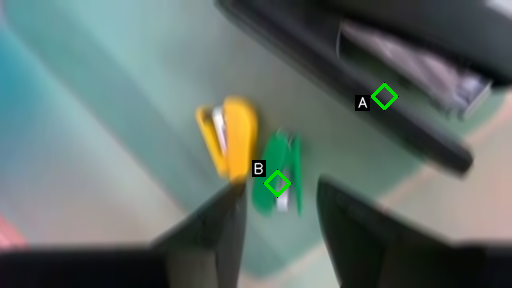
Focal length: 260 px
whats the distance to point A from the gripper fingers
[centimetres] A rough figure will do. 5 centimeters.
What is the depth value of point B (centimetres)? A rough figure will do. 12 centimeters.
